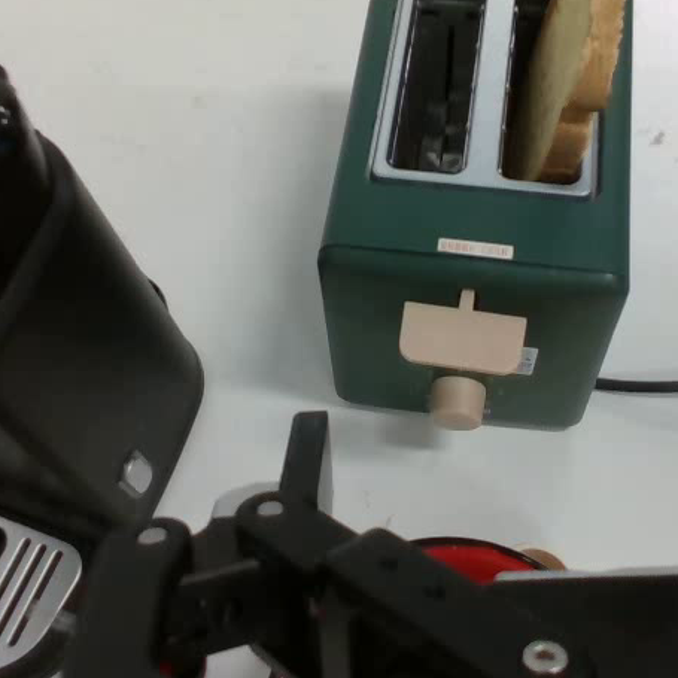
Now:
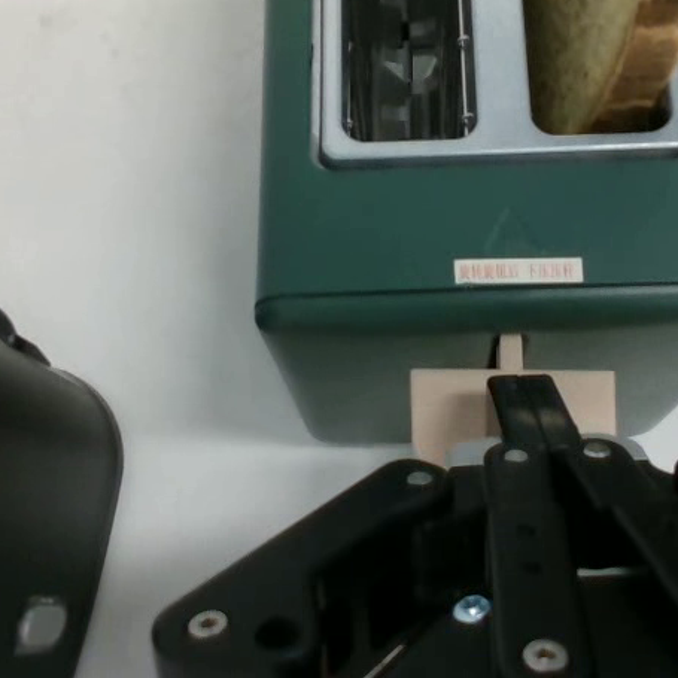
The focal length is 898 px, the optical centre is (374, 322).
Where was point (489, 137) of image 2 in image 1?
[470, 176]
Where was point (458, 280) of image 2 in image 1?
[439, 249]
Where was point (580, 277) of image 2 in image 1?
[510, 257]
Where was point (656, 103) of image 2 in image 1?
[575, 172]
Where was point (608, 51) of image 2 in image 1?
[548, 137]
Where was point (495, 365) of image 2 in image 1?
[456, 306]
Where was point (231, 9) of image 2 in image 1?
[327, 109]
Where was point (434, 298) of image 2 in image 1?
[424, 258]
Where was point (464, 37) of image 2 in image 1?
[468, 125]
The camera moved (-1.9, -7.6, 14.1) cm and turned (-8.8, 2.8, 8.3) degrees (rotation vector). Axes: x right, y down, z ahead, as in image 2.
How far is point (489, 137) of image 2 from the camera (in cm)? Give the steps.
In image 1: (470, 176)
Lens distortion: small
With the camera's turn undone = (470, 176) rotated by (8.8, -2.8, -8.3) degrees = (396, 21)
Disparity in y = 21 - 137 = -116 px
Pixels from centre = 21 - 322 = -301 px
Depth = (focal length * move down - pixels from centre * move ahead) / disparity = (898 * (-7.6) - (-301) * 14.1) / (-116) = (-6824.8 - (-4244.1)) / (-116) = -2580.7 / (-116) = 22.2 cm
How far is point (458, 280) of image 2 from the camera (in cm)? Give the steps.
In image 1: (439, 249)
Lens distortion: small
With the camera's turn undone = (439, 249) rotated by (8.8, -2.8, -8.3) degrees = (375, 102)
Disparity in y = 102 - 280 = -178 px
Pixels from centre = 102 - 322 = -220 px
Depth = (focal length * move down - pixels from centre * move ahead) / disparity = (898 * (-7.6) - (-220) * 14.1) / (-178) = (-6824.8 - (-3102)) / (-178) = -3722.8 / (-178) = 20.9 cm
